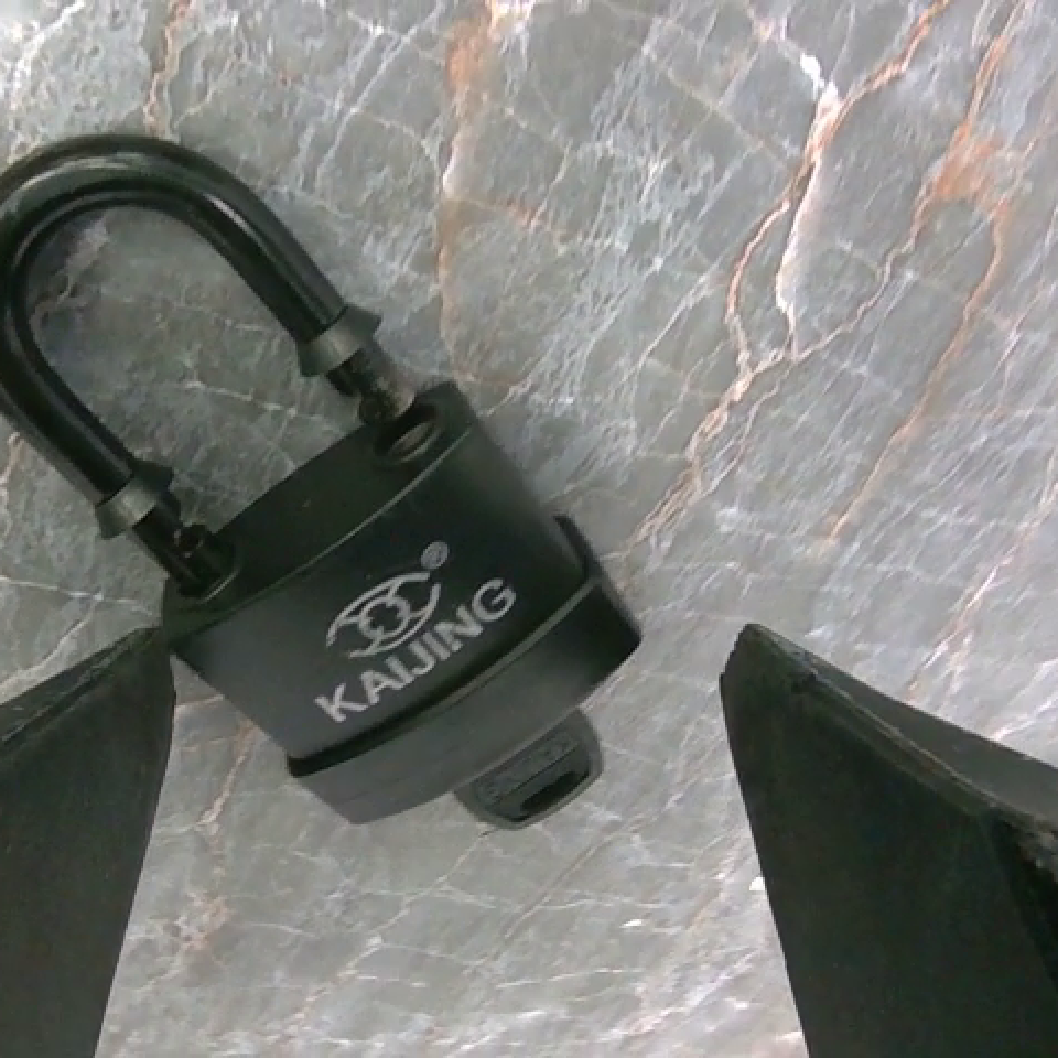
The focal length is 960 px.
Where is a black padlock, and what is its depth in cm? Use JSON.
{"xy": [393, 611], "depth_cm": 12.8}
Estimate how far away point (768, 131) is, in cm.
13.4
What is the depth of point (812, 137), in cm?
13.6
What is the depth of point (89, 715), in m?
0.114
